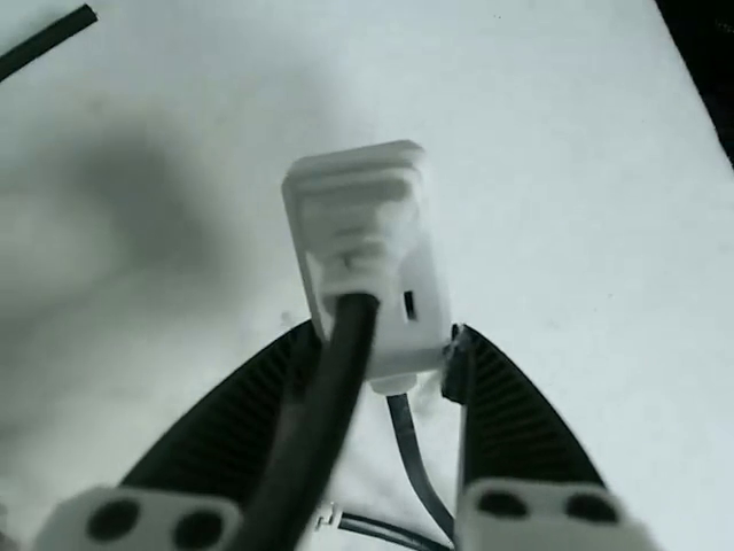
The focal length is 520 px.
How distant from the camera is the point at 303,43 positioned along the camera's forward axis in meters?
0.195

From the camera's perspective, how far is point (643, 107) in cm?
26.2

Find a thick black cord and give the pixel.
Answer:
(327, 390)

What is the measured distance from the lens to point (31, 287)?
148 mm

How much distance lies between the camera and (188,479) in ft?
0.270

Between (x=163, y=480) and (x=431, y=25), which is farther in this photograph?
(x=431, y=25)

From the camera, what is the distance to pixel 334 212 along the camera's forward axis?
0.335 ft

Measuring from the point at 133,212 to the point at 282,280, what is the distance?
0.167 feet

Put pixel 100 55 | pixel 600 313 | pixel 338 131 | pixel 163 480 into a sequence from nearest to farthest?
pixel 163 480 → pixel 100 55 → pixel 338 131 → pixel 600 313

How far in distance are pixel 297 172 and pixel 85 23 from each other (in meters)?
0.115

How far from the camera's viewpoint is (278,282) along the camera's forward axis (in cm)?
17.6

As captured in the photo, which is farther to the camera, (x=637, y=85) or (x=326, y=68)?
(x=637, y=85)

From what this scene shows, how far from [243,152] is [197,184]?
0.020 m

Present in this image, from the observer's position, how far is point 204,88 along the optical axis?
177 mm

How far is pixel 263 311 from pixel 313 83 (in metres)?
0.087

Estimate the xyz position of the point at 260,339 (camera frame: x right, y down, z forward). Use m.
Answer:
(-0.033, 0.023, 0.171)

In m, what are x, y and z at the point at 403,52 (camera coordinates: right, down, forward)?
(0.017, -0.088, 0.212)

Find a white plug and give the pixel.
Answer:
(364, 247)

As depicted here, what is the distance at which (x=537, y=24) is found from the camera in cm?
23.9
